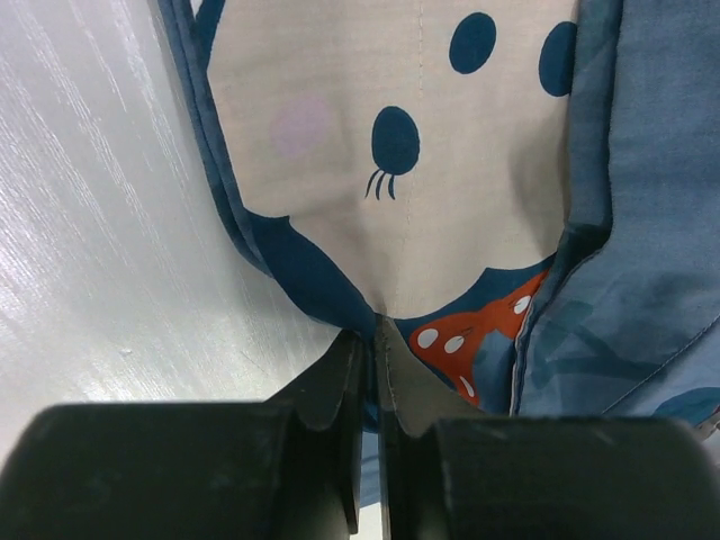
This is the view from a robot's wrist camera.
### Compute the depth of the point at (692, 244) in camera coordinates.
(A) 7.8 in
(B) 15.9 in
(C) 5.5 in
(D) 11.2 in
C

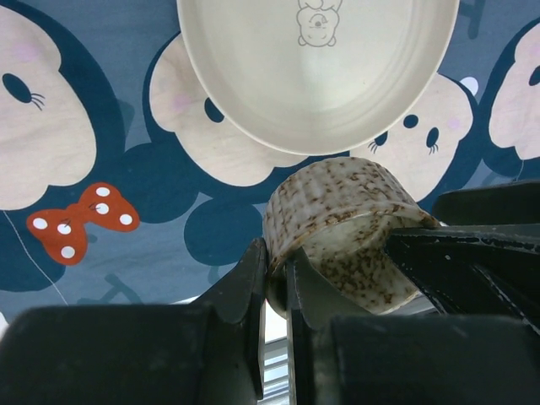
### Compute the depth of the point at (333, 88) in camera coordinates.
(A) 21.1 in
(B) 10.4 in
B

